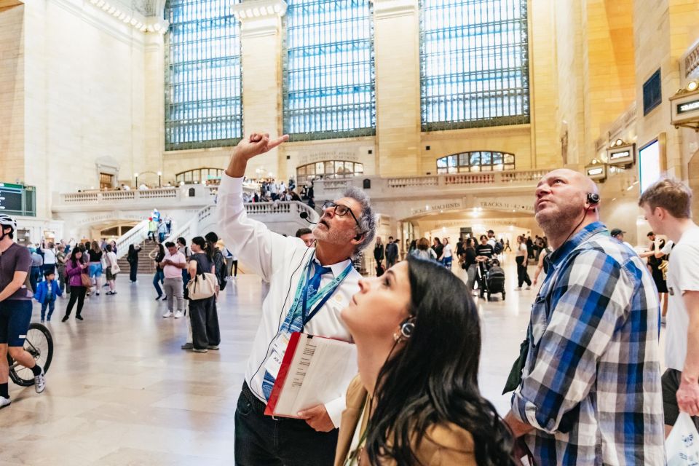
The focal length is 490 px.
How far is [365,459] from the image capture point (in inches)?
43.8

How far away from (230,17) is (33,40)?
514 inches

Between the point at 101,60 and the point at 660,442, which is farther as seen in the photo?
the point at 101,60

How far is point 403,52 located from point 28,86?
2154 centimetres

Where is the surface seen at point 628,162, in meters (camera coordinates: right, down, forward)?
(6.81, -1.71, 12.07)

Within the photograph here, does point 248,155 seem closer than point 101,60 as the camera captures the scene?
Yes

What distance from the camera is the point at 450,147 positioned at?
31.5 m

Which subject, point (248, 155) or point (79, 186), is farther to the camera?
point (79, 186)

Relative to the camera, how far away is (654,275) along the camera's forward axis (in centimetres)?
747

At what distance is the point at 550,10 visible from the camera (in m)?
29.5

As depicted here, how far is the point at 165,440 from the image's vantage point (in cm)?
368

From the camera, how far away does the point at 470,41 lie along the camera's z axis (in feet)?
105

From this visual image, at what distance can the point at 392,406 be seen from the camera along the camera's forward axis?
1.11 m

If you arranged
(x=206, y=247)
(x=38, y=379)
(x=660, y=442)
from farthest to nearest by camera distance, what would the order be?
1. (x=206, y=247)
2. (x=38, y=379)
3. (x=660, y=442)

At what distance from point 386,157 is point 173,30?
1895 centimetres

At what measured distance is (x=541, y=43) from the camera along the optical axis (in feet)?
99.6

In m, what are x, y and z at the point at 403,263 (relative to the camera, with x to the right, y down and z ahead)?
(0.14, 0.08, 1.26)

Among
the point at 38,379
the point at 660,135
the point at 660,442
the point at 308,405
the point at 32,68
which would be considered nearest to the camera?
the point at 660,442

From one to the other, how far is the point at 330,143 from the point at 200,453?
30635mm

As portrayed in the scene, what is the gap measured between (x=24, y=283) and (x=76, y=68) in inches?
1196

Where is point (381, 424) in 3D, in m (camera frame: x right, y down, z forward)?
(0.07, 0.42, 1.09)

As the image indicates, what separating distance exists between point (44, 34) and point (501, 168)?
27834mm

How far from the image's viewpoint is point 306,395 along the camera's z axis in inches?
67.9
